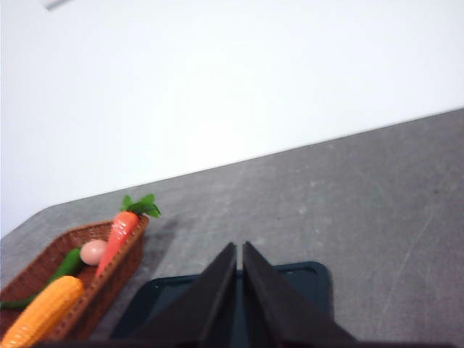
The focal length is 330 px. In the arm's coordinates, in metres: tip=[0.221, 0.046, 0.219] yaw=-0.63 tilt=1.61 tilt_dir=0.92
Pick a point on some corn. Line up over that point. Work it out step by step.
Corn: pixel (43, 312)
Spot straight below the gripper: below the picture
Gap right in the picture ≈ -0.320 m
Gap up in the picture ≈ 0.237 m
Picture right, in the arm's axes = (cos(yaw), sin(yaw)) = (cos(-0.63), sin(-0.63)) = (0.808, -0.589)
Picture up, in the arm's axes = (-sin(yaw), cos(yaw)) = (0.589, 0.808)
Move = gap right × picture right + gap up × picture up = -0.320 × (0.808, -0.589) + 0.237 × (0.589, 0.808) = (-0.119, 0.380) m
Target = tip + move = (0.221, 0.046) + (-0.119, 0.380) = (0.102, 0.426) m
Distance to move = √((-0.119)² + 0.380²) = 0.398 m
Lined up to begin with (within 0.02 m)? 0.398 ≥ 0.02, so no
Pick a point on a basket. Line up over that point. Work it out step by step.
Basket: pixel (109, 278)
Spot straight below the gripper: below the picture
Gap right in the picture ≈ -0.242 m
Gap up in the picture ≈ 0.275 m
Picture right, in the arm's axes = (cos(yaw), sin(yaw)) = (cos(-0.63), sin(-0.63)) = (0.808, -0.589)
Picture up, in the arm's axes = (-sin(yaw), cos(yaw)) = (0.589, 0.808)
Move = gap right × picture right + gap up × picture up = -0.242 × (0.808, -0.589) + 0.275 × (0.589, 0.808) = (-0.034, 0.365) m
Target = tip + move = (0.221, 0.046) + (-0.034, 0.365) = (0.187, 0.411) m
Distance to move = √((-0.034)² + 0.365²) = 0.367 m
Lined up to begin with (within 0.02 m)? 0.367 ≥ 0.02, so no
